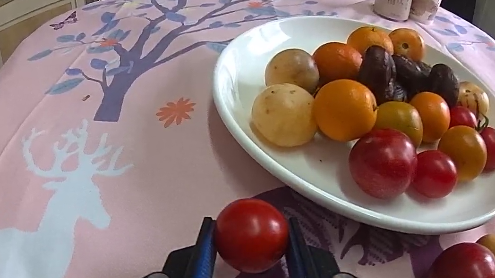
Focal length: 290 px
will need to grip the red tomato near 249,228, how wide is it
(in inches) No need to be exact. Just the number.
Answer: 1
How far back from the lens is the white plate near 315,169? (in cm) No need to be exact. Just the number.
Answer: 17
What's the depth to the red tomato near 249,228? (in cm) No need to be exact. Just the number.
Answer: 11
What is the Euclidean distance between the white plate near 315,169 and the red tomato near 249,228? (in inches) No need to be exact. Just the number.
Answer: 3
